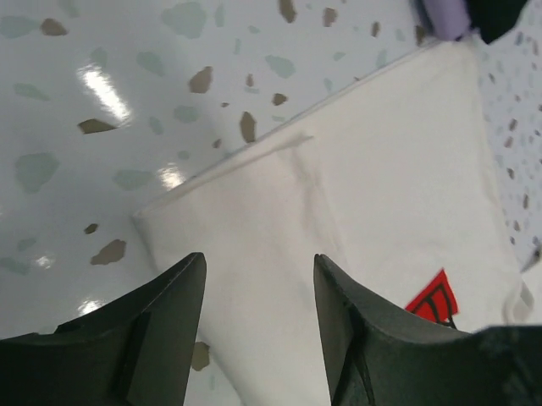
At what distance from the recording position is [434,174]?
0.34m

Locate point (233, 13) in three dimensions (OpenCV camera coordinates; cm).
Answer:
(-2.8, -12.6, 21.5)

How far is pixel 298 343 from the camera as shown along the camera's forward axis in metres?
0.27

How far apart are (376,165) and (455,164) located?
0.12m

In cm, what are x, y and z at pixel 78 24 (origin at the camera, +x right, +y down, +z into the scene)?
(-10.5, -9.6, 17.3)

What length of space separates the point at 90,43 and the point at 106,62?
0.037 ft

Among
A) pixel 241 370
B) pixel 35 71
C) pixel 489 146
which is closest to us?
pixel 35 71

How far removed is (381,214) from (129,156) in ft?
0.71

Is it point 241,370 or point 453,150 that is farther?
point 453,150

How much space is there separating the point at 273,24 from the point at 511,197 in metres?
0.38

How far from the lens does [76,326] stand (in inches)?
2.76

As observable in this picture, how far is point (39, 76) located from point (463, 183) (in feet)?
1.28

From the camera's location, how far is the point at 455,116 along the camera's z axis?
34.8 cm

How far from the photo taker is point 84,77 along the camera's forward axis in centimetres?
17.6

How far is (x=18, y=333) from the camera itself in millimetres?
172

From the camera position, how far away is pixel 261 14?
22.5 cm

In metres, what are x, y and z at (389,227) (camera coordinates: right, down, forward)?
(0.106, 0.021, 0.310)

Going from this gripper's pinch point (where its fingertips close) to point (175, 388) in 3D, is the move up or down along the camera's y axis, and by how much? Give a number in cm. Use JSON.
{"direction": "down", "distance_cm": 3.3}

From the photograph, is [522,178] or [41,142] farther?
[522,178]

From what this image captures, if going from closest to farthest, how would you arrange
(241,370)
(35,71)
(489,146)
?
(35,71) < (241,370) < (489,146)

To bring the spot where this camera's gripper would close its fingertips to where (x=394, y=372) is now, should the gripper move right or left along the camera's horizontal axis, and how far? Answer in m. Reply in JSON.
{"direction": "right", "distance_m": 0.027}

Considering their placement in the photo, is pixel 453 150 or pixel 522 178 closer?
pixel 453 150

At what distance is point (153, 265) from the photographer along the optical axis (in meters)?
0.20

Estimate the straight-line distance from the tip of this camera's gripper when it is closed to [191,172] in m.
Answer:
0.09

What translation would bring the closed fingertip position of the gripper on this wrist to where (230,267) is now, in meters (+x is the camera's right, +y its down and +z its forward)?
(-0.024, 0.019, 0.083)

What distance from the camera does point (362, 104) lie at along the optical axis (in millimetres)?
278

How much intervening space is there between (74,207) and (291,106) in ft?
0.52
